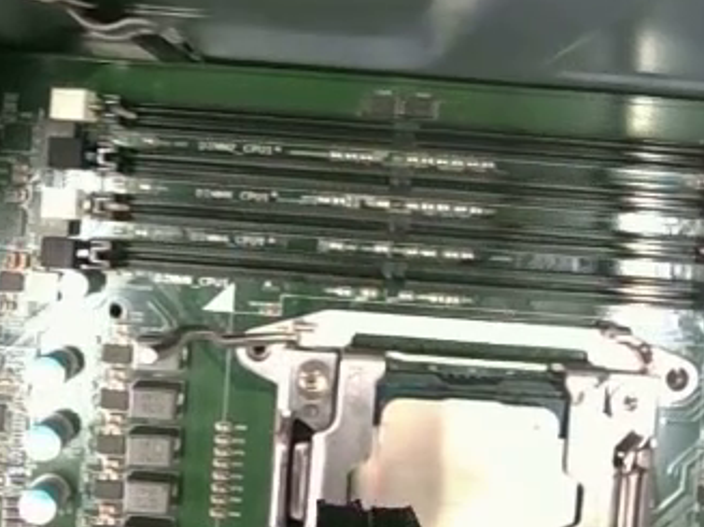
What's the depth to point 420,467? Reply in plain English.
Answer:
18.8 cm, roughly.
So how far away from us is point 41,519 in this picture? Reply in plain English.
Answer:
About 18.5 cm from the camera.
Say the depth of point 466,257. Reply in plain English.
Answer:
Around 19.3 cm.
Range to the cpu near 485,472? Reply in plain English.
Answer:
The cpu near 485,472 sits about 18.9 cm away.
Tell me how far it is between the cpu near 485,472 and point 420,467. Reply in plain English.
Answer:
Close to 1.4 cm.
Can you tell how far point 336,409 is from the camera? Reply in plain English.
Answer:
Looks like 18.8 cm.
Depth estimate for point 687,100, please. Reply in plain English.
Answer:
19.2 cm.
Tell me how far into the scene point 117,54 sits, measured from the camera. Reply in plain English.
Answer:
It's about 18.7 cm away.
